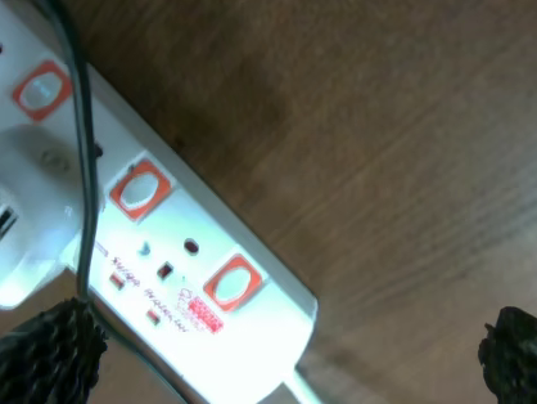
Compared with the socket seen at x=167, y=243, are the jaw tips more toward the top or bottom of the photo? bottom
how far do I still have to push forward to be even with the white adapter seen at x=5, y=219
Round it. 5 cm
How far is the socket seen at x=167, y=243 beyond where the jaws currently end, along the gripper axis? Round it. 7 cm
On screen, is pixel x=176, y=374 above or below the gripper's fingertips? below
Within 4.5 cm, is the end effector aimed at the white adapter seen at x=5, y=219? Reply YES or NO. NO
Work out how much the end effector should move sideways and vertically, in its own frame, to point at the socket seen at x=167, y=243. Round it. left 5 cm and down 3 cm
